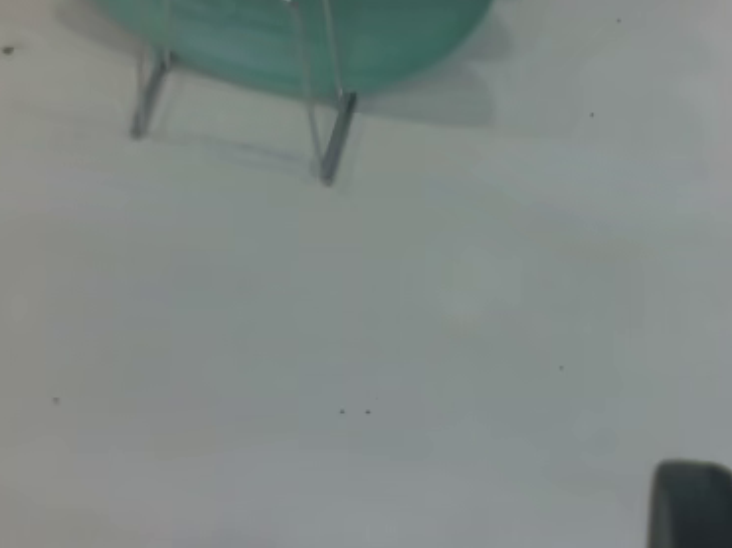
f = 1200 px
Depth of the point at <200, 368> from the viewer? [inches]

It's roughly 18.2 in from the lens.

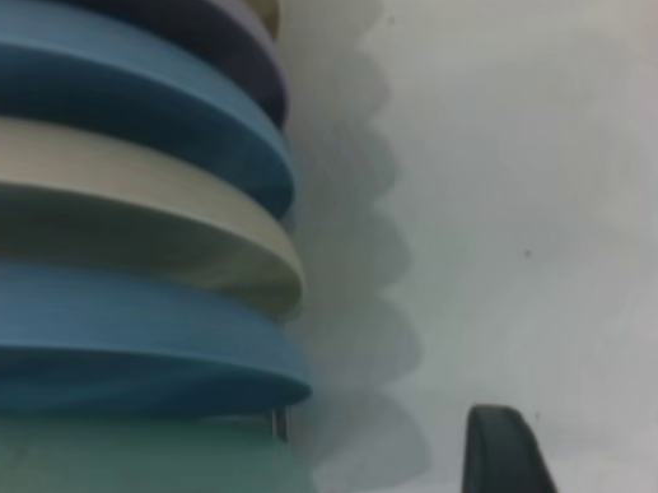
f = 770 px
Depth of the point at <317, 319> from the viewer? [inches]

It's roughly 13.3 in from the lens.

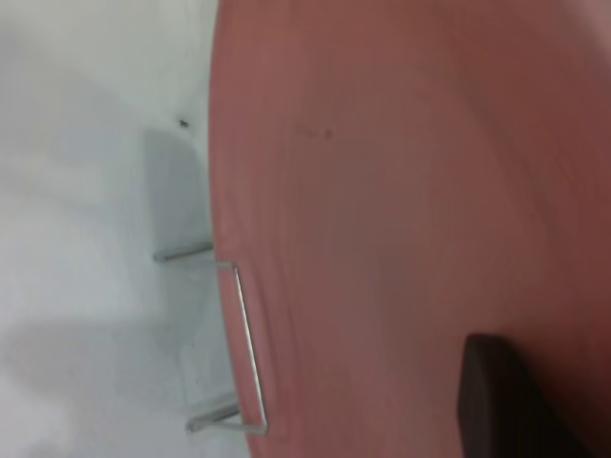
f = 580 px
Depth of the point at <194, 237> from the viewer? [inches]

It's roughly 12.1 in from the lens.

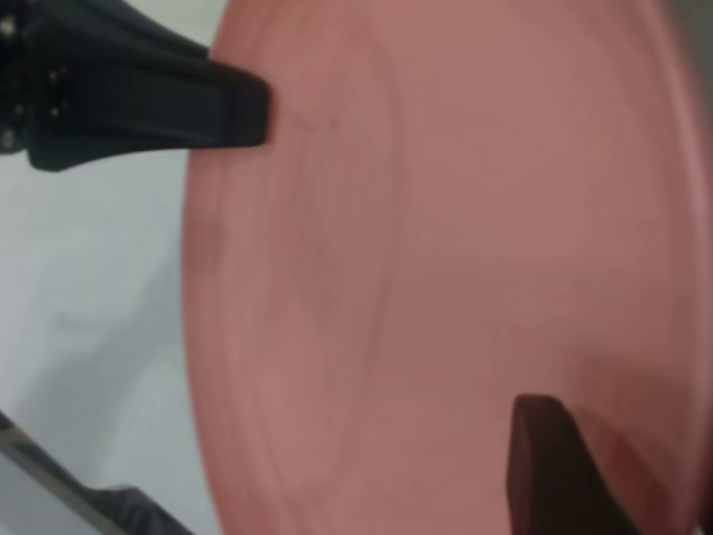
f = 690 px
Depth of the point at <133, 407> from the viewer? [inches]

It's roughly 16.8 in from the lens.

